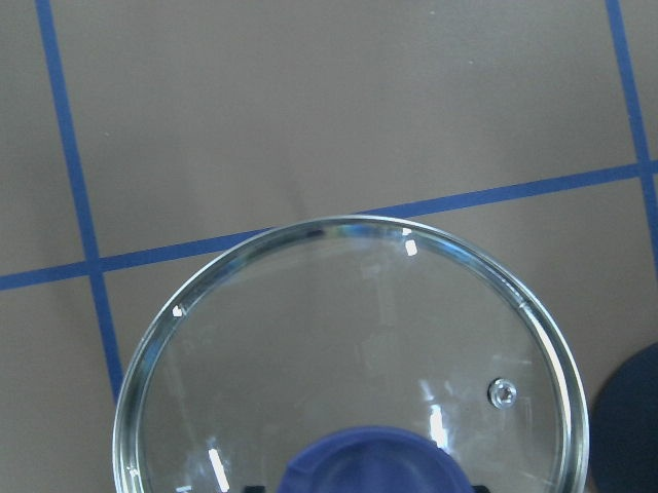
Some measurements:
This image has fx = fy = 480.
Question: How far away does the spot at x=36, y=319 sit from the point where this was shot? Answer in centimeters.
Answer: around 33.8 centimeters

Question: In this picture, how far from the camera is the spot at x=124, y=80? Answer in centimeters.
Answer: around 33.5 centimeters

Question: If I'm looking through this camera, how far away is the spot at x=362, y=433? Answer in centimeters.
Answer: around 14.6 centimeters

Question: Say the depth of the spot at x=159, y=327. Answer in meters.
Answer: around 0.219 meters

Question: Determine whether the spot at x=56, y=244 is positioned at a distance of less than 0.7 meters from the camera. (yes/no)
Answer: yes

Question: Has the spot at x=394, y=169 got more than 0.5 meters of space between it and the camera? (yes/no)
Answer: no

